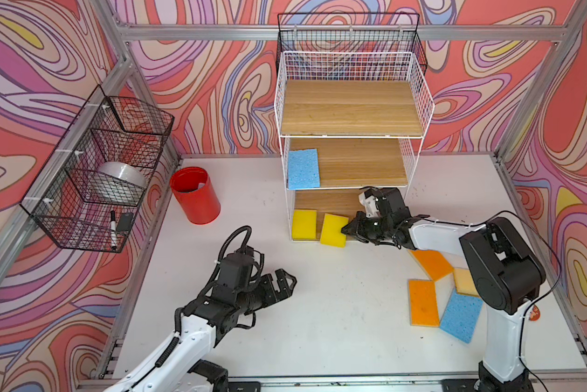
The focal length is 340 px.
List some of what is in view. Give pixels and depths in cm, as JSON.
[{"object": "red plastic cup", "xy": [194, 192], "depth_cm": 94.0}]
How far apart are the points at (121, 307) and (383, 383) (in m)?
0.710
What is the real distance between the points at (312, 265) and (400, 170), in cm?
37.0
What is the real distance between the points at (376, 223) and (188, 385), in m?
0.526
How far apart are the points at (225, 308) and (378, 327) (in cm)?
43.2
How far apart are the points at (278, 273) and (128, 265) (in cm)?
49.4
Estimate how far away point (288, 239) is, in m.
0.999
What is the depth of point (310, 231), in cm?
98.7
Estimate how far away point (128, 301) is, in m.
0.937
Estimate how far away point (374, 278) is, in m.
0.939
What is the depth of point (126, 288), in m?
0.959
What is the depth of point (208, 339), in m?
0.563
